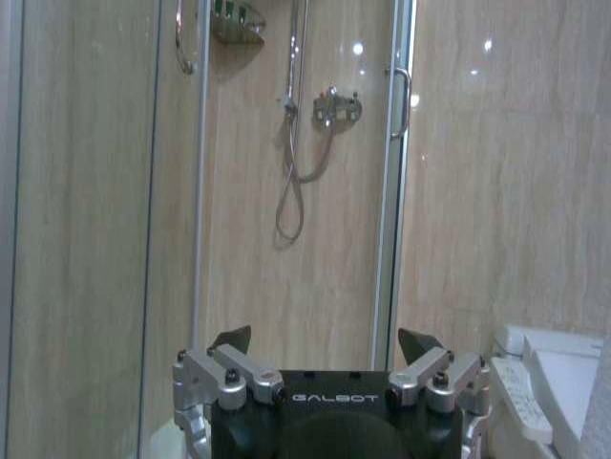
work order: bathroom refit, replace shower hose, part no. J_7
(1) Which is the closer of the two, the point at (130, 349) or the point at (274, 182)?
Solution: point at (130, 349)
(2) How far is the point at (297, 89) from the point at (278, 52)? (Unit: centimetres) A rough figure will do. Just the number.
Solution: 16
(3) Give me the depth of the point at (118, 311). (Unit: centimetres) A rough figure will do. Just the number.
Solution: 98
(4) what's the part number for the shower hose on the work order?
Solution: part no. J_7
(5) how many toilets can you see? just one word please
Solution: one
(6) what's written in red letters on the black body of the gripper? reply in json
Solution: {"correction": "the letters are white or silver, not red", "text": "galbot"}
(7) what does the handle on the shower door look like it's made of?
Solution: it looks like shiny, chrome-plated metal.
